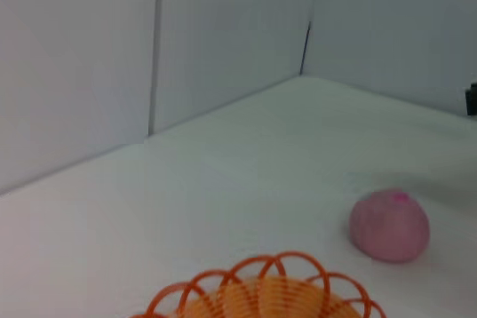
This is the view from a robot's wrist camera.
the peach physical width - 2.6 inches.
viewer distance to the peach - 17.1 inches.
